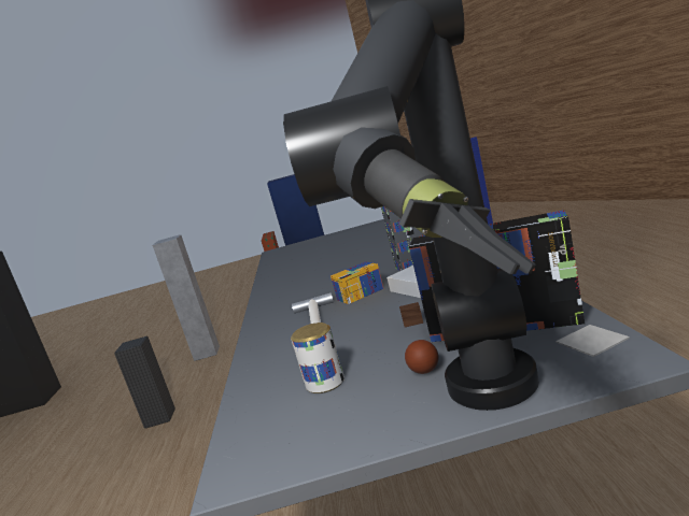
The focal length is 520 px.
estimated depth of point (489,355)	75.7 centimetres
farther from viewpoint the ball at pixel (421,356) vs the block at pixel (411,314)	the block
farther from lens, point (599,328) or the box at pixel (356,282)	the box at pixel (356,282)
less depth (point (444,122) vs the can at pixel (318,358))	point (444,122)
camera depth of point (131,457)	220.4 centimetres
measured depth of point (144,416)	240.7 centimetres
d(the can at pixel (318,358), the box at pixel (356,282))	47.0 centimetres
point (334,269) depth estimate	172.7 centimetres
